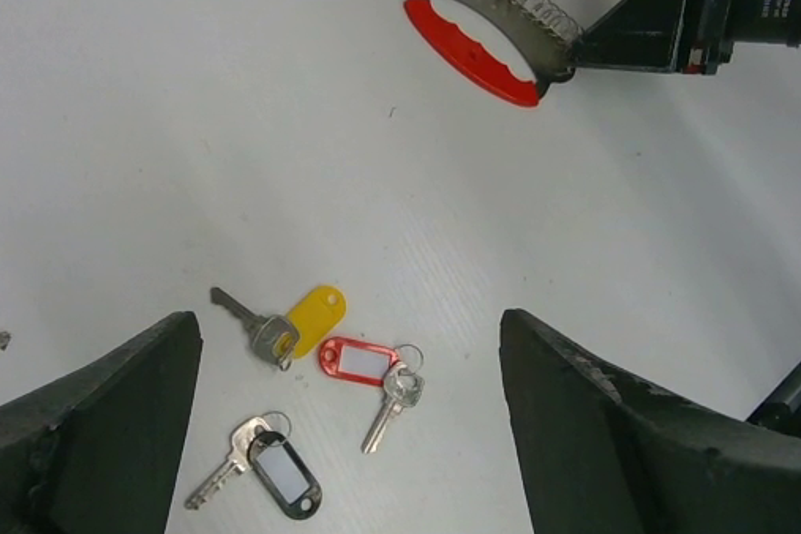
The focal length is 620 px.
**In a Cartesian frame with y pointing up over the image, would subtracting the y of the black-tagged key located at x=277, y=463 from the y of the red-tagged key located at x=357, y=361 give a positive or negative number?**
positive

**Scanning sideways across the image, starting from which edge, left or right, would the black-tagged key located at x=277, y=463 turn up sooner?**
left

